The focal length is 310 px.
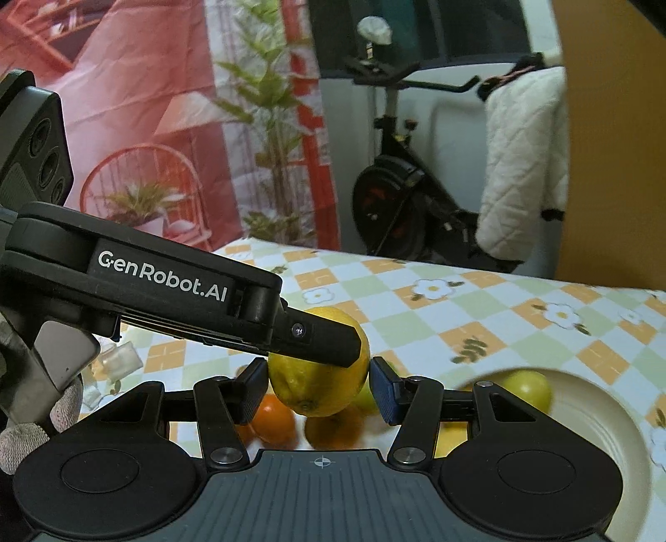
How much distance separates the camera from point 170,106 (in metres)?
0.75

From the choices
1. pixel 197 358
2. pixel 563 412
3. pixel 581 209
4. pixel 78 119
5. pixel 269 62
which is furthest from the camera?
pixel 269 62

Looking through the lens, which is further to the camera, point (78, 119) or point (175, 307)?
point (78, 119)

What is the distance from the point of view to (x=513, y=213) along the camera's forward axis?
62.7 centimetres

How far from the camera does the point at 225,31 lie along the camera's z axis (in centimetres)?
72.1

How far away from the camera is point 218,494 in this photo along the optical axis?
0.05 m

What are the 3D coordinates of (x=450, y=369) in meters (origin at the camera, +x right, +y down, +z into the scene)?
(0.123, 0.072, 0.271)

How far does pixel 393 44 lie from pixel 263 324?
1.82 meters

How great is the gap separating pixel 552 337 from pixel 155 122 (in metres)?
1.06

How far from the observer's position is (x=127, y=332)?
399mm

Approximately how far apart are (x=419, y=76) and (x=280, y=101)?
70.4cm

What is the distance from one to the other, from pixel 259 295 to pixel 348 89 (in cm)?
164.1

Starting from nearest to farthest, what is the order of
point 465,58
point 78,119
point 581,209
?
point 581,209, point 78,119, point 465,58

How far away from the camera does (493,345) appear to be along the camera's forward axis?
11.19 inches

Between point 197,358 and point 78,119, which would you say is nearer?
point 197,358

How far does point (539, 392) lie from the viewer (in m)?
0.17

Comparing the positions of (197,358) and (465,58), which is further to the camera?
(465,58)

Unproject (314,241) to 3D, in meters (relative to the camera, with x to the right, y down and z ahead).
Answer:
(-0.025, -0.197, 1.201)

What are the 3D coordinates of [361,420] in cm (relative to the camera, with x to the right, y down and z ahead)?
(3.3, 10.2, 23.3)

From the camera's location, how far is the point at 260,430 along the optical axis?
0.22 m

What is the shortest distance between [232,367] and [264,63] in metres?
1.01

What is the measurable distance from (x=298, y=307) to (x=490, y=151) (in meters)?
0.66

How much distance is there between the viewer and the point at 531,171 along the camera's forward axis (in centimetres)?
55.0
